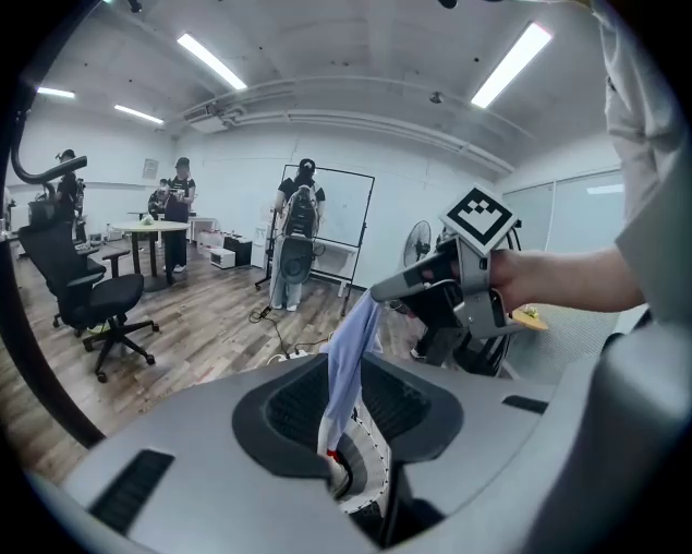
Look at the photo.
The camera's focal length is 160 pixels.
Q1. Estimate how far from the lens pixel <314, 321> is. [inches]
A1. 67.4 in.

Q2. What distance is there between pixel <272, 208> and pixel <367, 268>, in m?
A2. 2.037 m.

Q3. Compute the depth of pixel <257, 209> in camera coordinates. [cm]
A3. 286.5 cm.

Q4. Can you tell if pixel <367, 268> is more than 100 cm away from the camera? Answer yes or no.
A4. Yes.

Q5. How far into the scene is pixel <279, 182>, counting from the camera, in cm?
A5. 272.7 cm.

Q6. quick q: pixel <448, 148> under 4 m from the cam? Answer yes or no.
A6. Yes.

